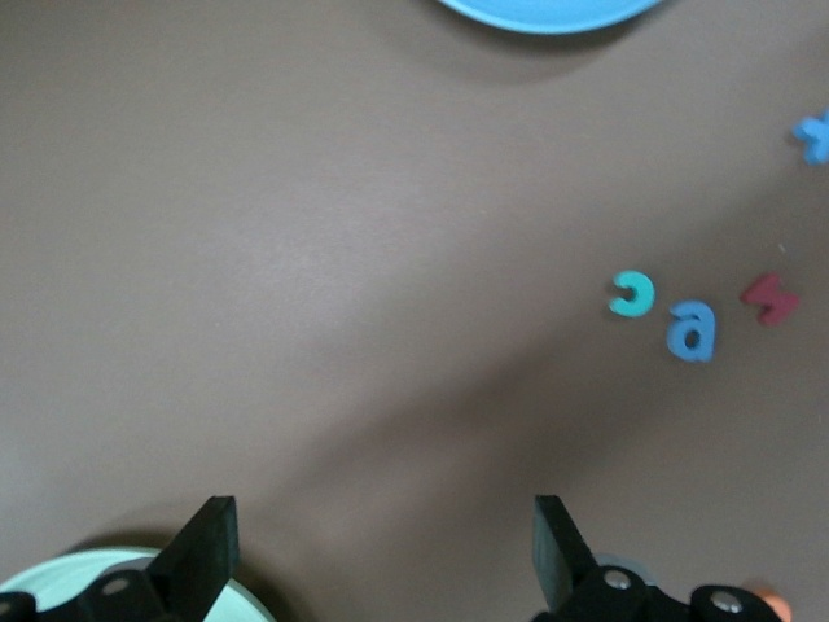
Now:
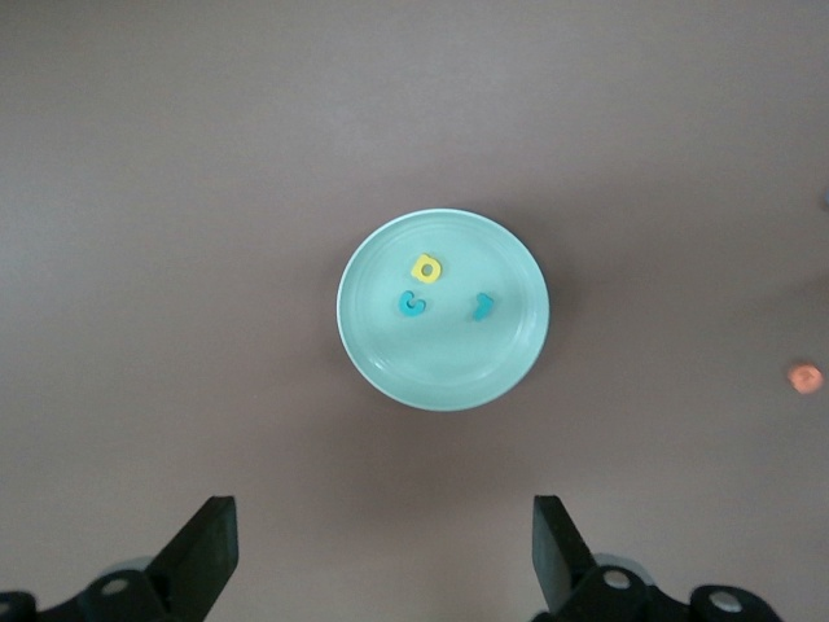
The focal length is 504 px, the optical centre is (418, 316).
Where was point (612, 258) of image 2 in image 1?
[384, 531]
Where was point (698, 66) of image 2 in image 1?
[396, 230]
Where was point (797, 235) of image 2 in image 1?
[648, 414]
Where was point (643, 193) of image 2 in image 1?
[391, 425]
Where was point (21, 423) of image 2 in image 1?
out of view
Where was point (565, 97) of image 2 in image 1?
[219, 327]
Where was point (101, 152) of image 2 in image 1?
out of view
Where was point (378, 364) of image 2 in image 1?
out of view
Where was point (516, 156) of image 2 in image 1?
[178, 428]
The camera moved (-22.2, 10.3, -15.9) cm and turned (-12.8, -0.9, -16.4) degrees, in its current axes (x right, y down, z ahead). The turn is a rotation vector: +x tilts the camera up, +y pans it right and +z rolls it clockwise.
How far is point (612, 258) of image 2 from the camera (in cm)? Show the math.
In image 1: (384, 531)
Lens distortion: small
Corrected for the turn = (384, 531) rotated by (12.8, 0.9, 16.4) degrees = (354, 393)
Disparity in x = 354 - 612 = -258 px
Pixels from centre = 354 - 418 = -64 px
Depth = (focal length * move right - pixels from centre * move ahead) / disparity = (504 * (-22.2) - (-64) * (-15.9)) / (-258) = (-11188.8 - 1017.6) / (-258) = -12206.4 / (-258) = 47.3 cm
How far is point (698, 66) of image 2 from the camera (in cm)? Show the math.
In image 1: (396, 230)
Lens distortion: small
Corrected for the turn = (396, 230) rotated by (12.8, 0.9, 16.4) degrees = (446, 107)
Disparity in x = 446 - 698 = -252 px
Pixels from centre = 446 - 418 = 28 px
Depth = (focal length * move right - pixels from centre * move ahead) / disparity = (504 * (-22.2) - 28 * (-15.9)) / (-252) = (-11188.8 - (-445.2)) / (-252) = -10743.6 / (-252) = 42.6 cm
